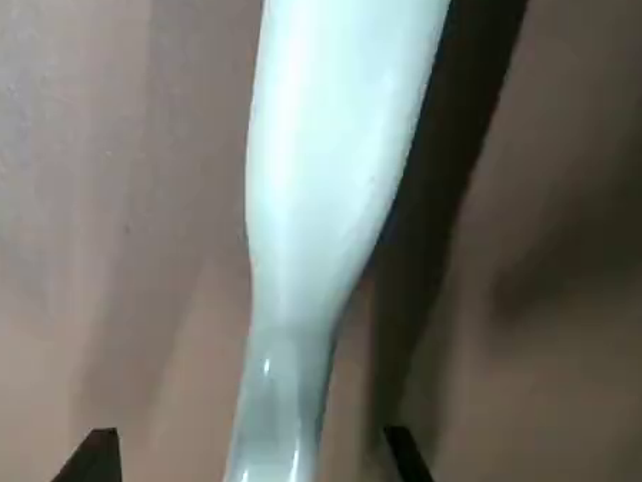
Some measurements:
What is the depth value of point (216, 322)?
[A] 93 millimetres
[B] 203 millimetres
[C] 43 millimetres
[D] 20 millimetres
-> [B]
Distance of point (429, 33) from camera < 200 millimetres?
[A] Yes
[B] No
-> [A]
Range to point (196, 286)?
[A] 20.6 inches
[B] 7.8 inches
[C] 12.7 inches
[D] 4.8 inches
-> [B]
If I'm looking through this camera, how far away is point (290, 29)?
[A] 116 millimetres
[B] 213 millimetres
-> [A]
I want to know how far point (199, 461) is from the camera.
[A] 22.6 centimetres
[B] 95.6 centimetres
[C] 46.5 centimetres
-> [A]
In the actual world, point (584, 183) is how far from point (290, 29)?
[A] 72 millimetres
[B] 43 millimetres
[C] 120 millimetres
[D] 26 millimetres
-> [C]
